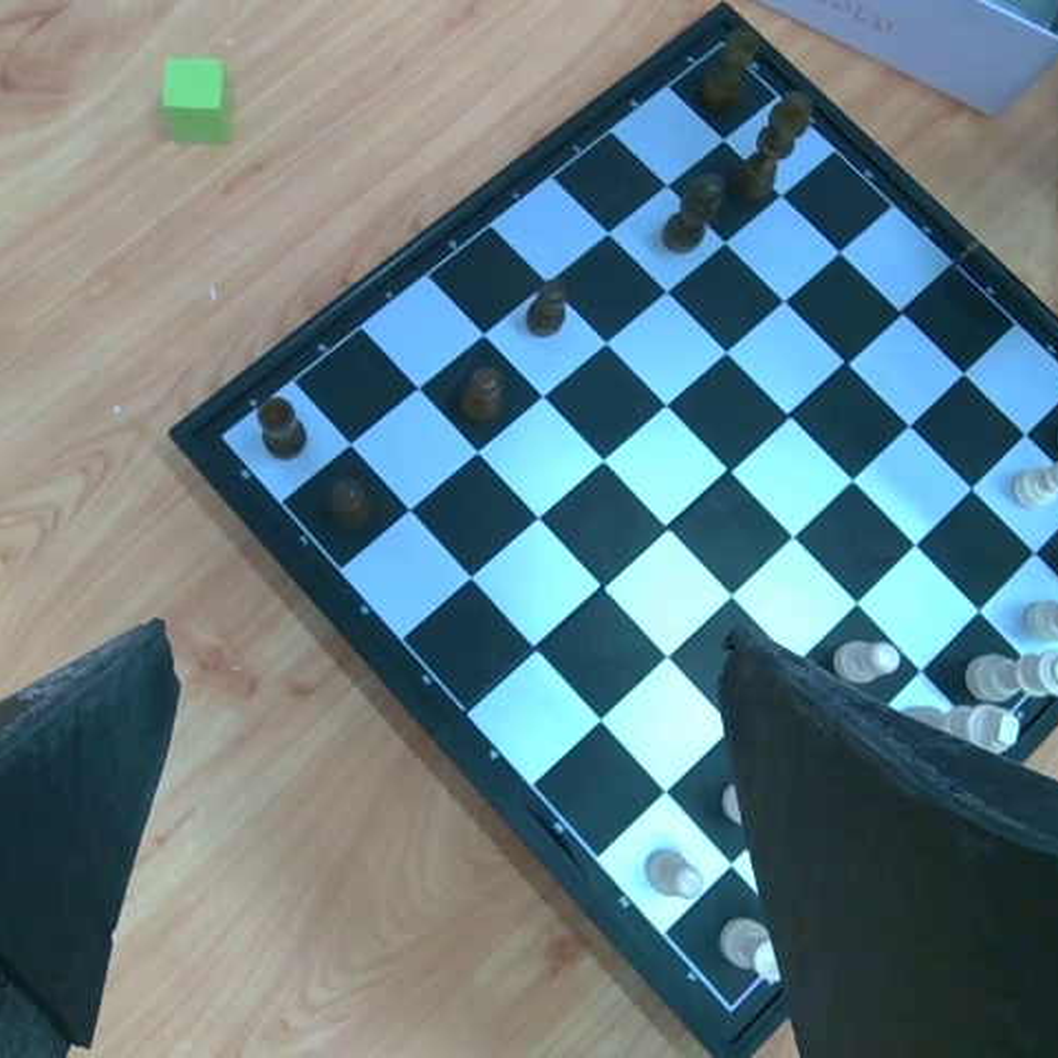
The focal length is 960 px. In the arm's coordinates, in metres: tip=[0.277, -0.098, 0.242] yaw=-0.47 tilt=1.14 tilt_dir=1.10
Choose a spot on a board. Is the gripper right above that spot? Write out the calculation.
Board: pixel (792, 397)
Going straight down, the gripper lands at: (440, 725)
Offset right in the picture ≈ 0.142 m
Offset up in the picture ≈ 0.133 m
Picture right, in the arm's axes = (cos(yaw), sin(yaw)) = (cos(-0.47), sin(-0.47)) = (0.892, -0.453)
Picture up, in the arm's axes = (-sin(yaw), cos(yaw)) = (0.453, 0.892)
Move = offset right · picture right + offset up · picture up = 0.142 · (0.892, -0.453) + 0.133 · (0.453, 0.892) = (0.187, 0.054) m
Target = tip + move = (0.277, -0.098) + (0.187, 0.054) = (0.464, -0.044) m
Distance to move = √(0.187² + 0.054²) = 0.195 m
Lined up (within 0.02 m)? 0.195 ≥ 0.02, so no
